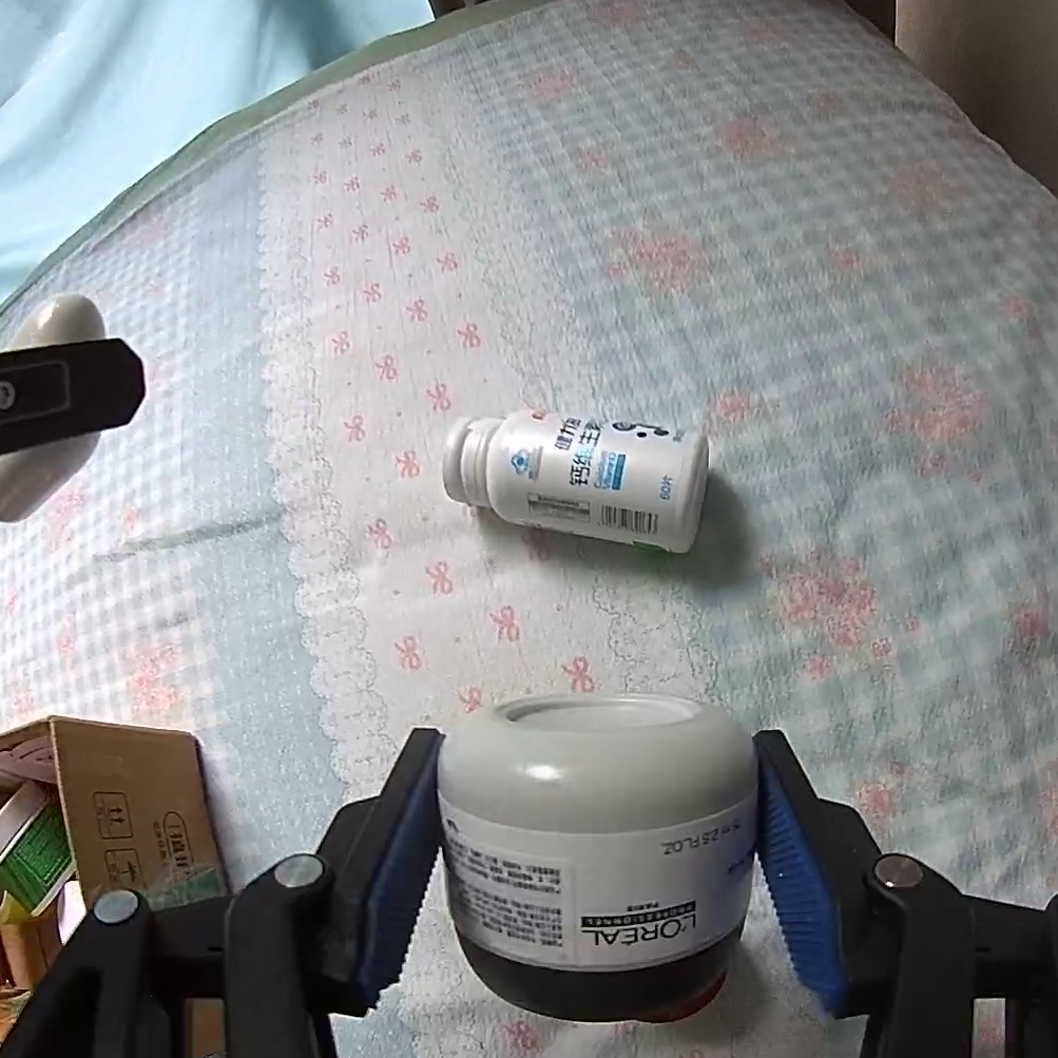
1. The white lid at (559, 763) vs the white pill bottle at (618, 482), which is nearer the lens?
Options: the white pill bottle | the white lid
the white lid
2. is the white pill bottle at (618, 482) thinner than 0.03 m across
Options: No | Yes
No
